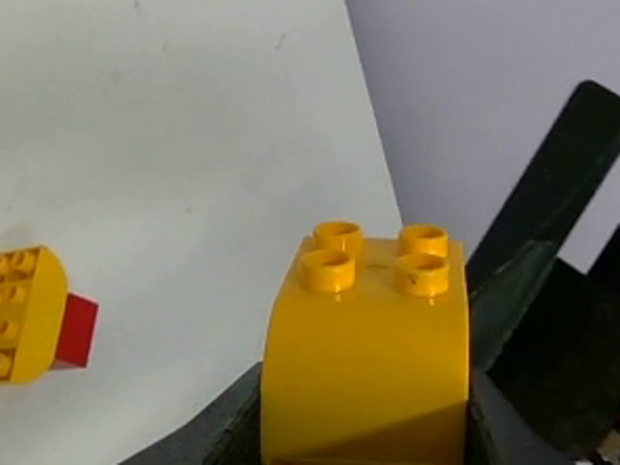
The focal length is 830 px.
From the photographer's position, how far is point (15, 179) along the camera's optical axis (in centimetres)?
41.8

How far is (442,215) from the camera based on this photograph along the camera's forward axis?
31.26 inches

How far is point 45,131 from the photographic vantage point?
1.434 ft

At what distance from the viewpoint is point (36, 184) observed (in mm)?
429

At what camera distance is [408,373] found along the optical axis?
124 millimetres

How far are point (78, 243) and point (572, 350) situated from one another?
289mm

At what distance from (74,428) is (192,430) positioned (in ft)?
1.119

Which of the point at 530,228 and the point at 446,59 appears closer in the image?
the point at 530,228

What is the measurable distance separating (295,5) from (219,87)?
138 millimetres

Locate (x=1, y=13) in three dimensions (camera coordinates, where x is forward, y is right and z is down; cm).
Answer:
(42.4, -14.9, -10.6)

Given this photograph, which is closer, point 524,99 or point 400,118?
point 524,99

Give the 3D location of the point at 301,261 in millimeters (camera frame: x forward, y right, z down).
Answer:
(137, -1, 5)

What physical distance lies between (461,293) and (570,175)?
10.4 centimetres

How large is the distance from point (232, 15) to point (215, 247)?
6.60 inches

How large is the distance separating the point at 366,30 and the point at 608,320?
0.577 metres

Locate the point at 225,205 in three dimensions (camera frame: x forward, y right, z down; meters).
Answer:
(0.557, -0.054, -0.017)

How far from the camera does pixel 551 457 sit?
9.6cm

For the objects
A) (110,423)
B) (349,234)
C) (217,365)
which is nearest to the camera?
(349,234)

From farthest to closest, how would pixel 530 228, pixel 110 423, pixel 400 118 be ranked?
pixel 400 118 → pixel 110 423 → pixel 530 228

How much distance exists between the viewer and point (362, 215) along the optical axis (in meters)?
0.720

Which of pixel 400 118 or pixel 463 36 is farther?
pixel 400 118

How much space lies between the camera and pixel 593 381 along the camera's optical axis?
233 mm

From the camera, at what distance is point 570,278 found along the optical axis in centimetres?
24.0
